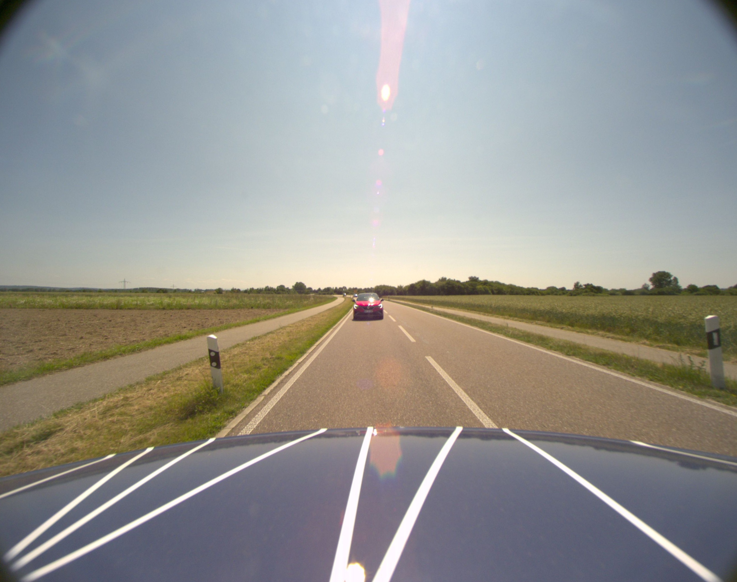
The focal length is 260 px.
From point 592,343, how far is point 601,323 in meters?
3.36

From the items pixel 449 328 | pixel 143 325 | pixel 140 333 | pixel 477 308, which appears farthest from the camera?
pixel 477 308

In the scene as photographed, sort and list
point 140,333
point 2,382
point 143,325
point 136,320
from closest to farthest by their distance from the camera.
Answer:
point 2,382
point 140,333
point 143,325
point 136,320

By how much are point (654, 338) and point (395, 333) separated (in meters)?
10.4

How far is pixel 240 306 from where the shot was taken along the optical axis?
3470cm

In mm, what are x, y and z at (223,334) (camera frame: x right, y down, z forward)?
(-7287, 2197, 13225)

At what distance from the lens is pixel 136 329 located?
15491 mm

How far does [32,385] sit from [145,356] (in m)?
2.82

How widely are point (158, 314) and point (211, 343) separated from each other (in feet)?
70.3

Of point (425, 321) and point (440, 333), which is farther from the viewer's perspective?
point (425, 321)

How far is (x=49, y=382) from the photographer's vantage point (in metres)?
6.17

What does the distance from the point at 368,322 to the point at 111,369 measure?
10.5 metres

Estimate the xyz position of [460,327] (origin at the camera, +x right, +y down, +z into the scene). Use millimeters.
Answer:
(4212, 1647, 11984)

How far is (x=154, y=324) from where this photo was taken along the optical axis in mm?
17683

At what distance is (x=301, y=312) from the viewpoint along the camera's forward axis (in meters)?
29.0

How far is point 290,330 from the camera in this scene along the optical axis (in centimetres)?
1375

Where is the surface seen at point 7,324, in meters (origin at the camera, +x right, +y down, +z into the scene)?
(-24.66, 2.27, 18.17)

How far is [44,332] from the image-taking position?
1423 cm

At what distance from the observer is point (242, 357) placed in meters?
7.39

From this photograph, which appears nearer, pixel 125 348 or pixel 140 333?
pixel 125 348

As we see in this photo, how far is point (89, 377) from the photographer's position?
6.52m

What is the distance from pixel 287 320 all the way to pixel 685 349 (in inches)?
796

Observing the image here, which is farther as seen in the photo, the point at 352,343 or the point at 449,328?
the point at 449,328
